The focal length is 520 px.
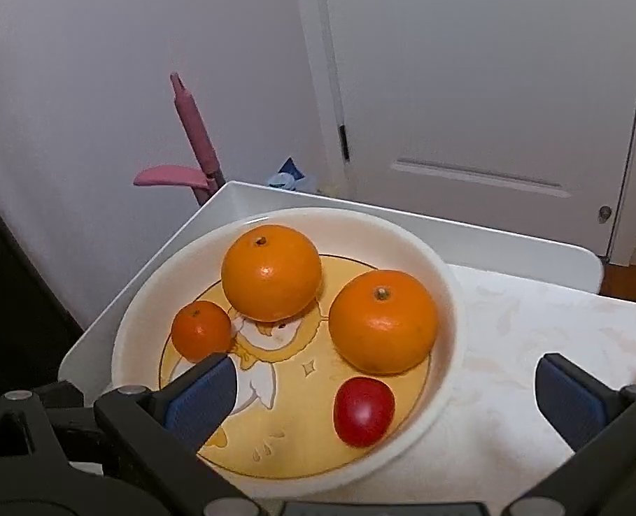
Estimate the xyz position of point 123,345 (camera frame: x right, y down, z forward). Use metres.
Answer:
(-0.116, 0.052, 0.292)

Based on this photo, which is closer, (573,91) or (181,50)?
(181,50)

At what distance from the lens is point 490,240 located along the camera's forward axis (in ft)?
1.027

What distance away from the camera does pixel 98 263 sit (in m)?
0.864

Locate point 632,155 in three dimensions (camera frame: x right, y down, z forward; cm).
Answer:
(73.6, -24.1, 105.5)

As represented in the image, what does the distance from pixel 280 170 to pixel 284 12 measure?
405 mm

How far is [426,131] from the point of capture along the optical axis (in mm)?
1310

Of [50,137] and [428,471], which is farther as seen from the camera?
[50,137]

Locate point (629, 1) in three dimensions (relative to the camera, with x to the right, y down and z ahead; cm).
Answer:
(62.1, -52.6, 82.9)

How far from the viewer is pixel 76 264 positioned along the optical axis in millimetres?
820

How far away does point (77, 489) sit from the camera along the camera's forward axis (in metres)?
0.060

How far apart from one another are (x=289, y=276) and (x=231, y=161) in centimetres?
89.3

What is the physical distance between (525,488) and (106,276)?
0.822m

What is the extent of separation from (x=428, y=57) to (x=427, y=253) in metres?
0.995

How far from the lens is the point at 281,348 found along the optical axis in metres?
0.312

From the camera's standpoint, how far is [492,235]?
12.23 inches

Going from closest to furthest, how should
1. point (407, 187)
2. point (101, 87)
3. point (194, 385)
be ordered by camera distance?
point (194, 385), point (101, 87), point (407, 187)

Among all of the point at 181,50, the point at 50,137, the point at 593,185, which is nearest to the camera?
the point at 50,137

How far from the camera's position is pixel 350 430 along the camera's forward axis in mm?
244

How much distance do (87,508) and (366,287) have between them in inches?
8.91

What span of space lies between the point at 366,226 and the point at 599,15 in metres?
0.911

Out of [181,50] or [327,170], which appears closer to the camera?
[181,50]

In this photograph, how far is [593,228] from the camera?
1.254 metres
